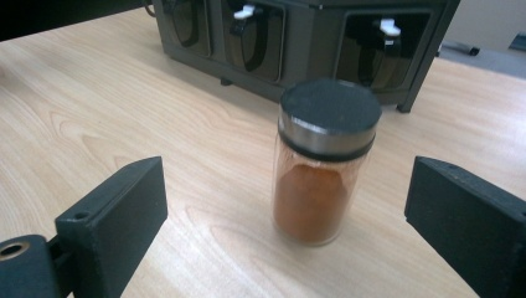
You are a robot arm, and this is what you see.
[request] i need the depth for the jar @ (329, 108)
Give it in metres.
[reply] The camera sees the jar @ (329, 108) at a depth of 0.141m.
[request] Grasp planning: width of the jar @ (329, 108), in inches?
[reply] The estimated width of the jar @ (329, 108) is 1.9in.
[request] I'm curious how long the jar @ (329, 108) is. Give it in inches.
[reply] The longest measurement of the jar @ (329, 108) is around 4.4in.
